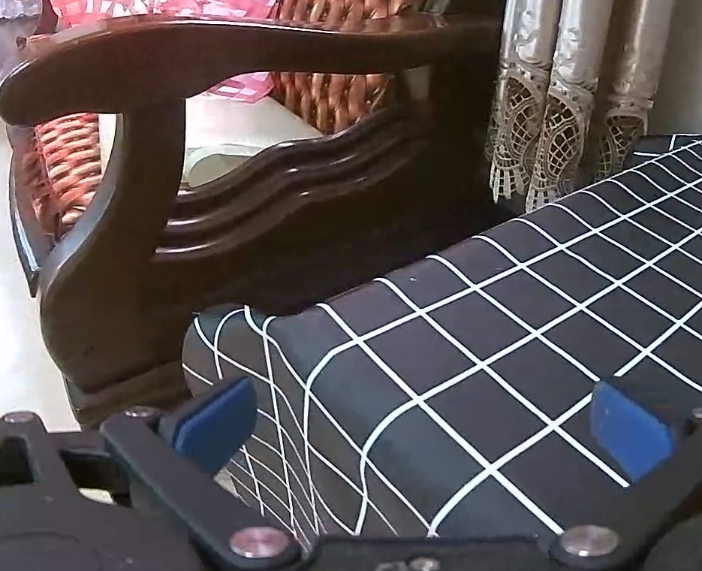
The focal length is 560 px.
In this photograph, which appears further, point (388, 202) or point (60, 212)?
point (388, 202)

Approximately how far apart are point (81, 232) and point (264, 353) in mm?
333

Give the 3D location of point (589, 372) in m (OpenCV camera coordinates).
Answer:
(0.111, 0.042, 0.245)

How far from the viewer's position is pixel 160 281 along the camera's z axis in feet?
1.837

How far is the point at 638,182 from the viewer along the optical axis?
1.337ft

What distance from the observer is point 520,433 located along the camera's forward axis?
0.718 feet

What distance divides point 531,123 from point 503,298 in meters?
0.361

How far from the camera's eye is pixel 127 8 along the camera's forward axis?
0.942 m

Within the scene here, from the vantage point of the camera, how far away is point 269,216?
24.42 inches

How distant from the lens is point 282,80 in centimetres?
87.7

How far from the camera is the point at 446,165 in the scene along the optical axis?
0.706 m

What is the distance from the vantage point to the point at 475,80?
0.650m

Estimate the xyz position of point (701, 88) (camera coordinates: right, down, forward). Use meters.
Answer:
(0.398, -0.226, 0.523)

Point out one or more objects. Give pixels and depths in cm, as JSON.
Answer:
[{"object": "black checked cloth", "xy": [591, 288], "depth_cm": 29.8}, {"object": "dark wooden armchair", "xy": [230, 101], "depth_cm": 80.0}]

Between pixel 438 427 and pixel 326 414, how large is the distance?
5.4 cm

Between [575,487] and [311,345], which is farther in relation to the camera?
[311,345]

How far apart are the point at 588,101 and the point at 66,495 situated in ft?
1.913
